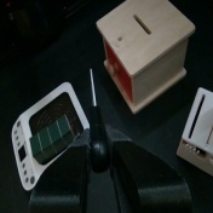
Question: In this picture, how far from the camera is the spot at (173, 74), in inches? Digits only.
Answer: 18.0

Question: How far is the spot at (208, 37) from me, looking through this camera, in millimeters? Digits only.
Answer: 511

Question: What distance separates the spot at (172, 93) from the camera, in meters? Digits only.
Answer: 0.461

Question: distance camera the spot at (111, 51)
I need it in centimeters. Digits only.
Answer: 42.1

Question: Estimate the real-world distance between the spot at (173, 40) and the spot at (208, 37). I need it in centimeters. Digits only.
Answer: 18.7

